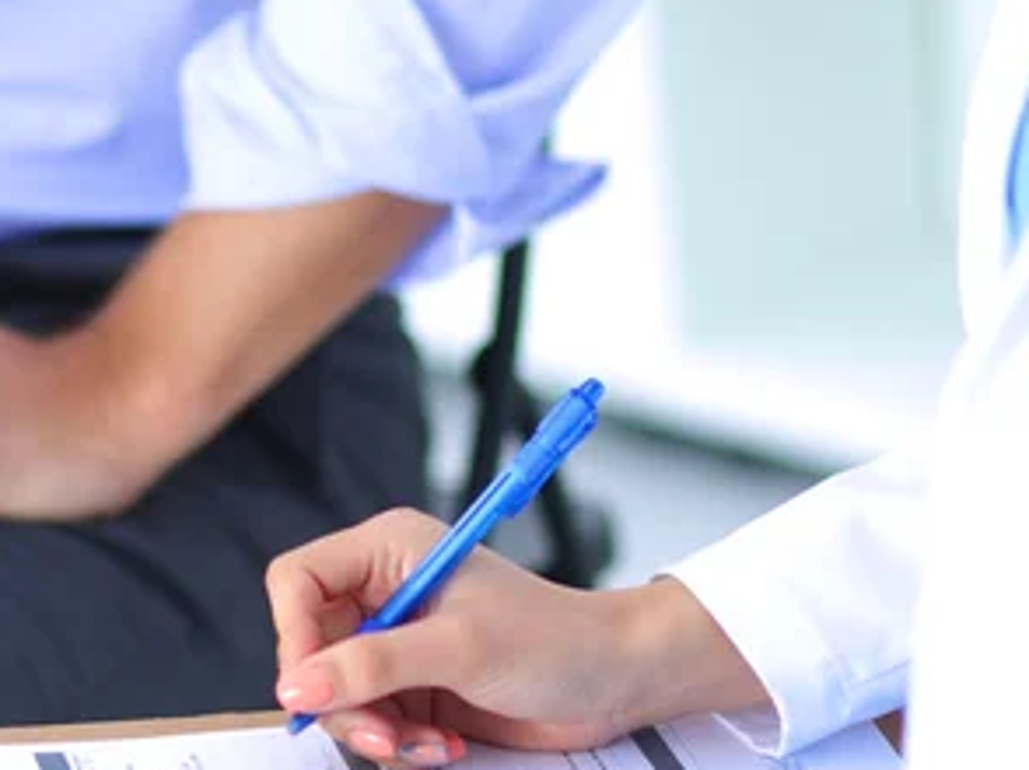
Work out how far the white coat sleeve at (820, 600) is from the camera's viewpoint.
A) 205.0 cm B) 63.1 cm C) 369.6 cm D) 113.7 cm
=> D) 113.7 cm
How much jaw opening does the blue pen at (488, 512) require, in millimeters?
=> 10 mm
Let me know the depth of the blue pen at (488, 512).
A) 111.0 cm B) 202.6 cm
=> A) 111.0 cm
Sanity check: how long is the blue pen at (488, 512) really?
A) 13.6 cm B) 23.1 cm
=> A) 13.6 cm
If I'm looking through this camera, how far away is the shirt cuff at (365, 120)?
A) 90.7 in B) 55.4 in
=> B) 55.4 in
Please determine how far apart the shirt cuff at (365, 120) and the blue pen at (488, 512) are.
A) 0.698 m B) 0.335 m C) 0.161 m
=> B) 0.335 m
